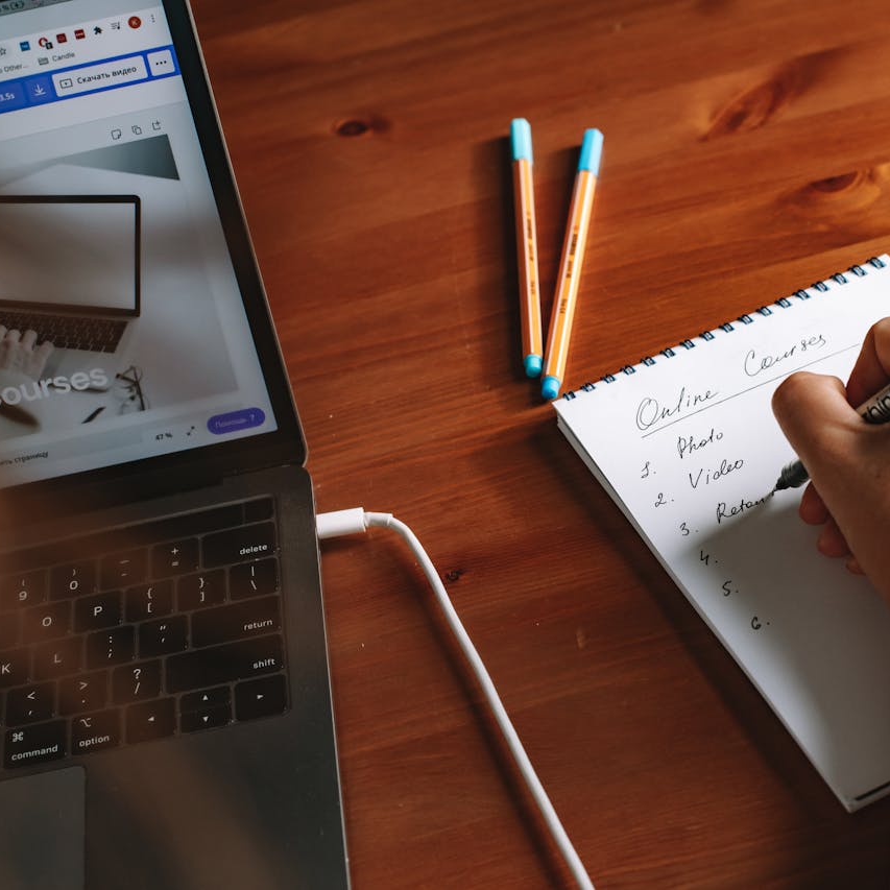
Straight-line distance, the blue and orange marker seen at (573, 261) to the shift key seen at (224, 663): 9.1 inches.
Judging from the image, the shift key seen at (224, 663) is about 1.7 inches long.
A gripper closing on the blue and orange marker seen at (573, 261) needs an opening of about 0.4 inches.
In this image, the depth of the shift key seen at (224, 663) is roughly 25.7 inches.
